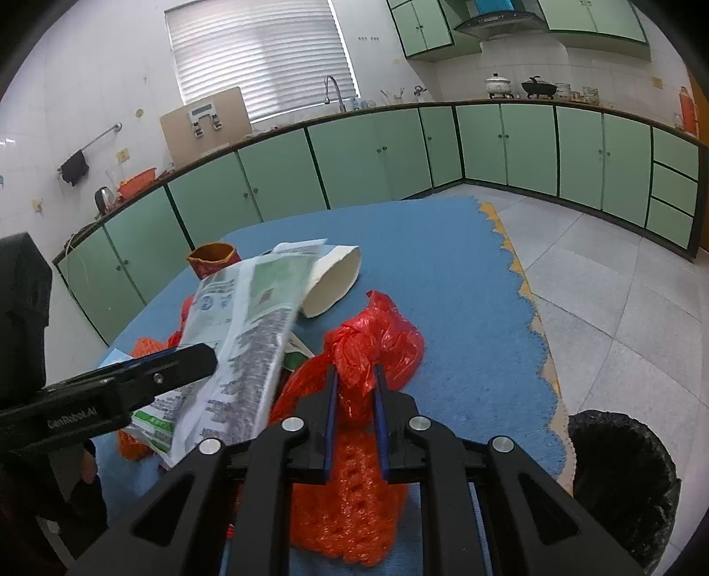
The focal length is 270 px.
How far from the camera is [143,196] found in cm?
106.6

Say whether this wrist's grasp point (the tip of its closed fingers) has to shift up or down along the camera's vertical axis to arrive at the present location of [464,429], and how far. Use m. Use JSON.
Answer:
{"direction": "down", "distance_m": 0.031}

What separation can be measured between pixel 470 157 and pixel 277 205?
170.1 cm

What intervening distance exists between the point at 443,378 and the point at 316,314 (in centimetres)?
12.4

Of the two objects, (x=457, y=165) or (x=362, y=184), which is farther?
(x=457, y=165)

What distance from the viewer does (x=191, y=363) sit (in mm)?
123

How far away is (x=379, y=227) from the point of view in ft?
1.22

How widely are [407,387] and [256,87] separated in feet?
7.52

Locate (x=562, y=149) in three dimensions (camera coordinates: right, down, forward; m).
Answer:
(1.419, -1.046, 1.224)

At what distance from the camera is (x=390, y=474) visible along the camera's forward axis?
0.214ft

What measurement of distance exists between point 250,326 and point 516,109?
223.3cm

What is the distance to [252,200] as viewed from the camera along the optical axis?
1429mm

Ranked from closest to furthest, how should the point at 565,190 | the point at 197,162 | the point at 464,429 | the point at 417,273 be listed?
the point at 464,429 → the point at 417,273 → the point at 197,162 → the point at 565,190

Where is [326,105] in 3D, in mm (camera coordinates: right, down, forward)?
(-219, -1495, 1670)

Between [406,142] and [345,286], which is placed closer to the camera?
[345,286]

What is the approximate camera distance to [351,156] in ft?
5.24

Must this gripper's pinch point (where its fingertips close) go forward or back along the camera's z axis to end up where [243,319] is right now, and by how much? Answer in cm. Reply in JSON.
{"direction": "forward", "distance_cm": 1.9}

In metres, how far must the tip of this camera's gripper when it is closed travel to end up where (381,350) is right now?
0.02

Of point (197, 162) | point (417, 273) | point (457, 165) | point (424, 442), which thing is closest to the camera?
point (424, 442)

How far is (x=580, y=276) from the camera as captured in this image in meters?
0.89

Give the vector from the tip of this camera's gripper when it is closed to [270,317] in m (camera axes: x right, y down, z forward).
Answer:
(-0.045, -0.029, 0.008)

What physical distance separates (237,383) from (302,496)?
0.06 meters

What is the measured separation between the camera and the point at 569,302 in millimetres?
804

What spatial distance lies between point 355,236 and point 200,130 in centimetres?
161.6

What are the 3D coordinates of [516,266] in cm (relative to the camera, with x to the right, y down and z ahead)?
(14.5, -3.2, 21.3)

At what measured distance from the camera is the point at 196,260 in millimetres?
244

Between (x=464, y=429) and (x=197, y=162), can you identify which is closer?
(x=464, y=429)
